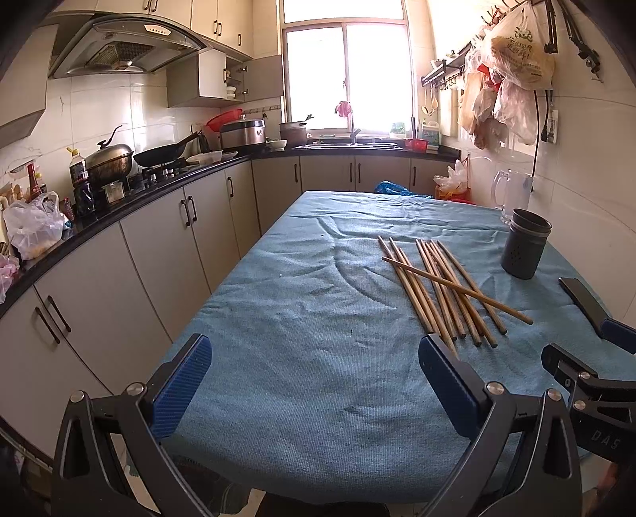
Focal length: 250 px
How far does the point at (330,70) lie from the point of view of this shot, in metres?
Somewhere near 1.622 metres.

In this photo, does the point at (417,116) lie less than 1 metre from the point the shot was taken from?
No.

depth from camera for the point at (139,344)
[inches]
28.6 inches, roughly.

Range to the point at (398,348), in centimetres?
Depth: 22.1 centimetres.

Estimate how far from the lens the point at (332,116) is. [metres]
It's roughly 1.837 metres from the lens.

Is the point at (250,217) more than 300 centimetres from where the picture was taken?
No.

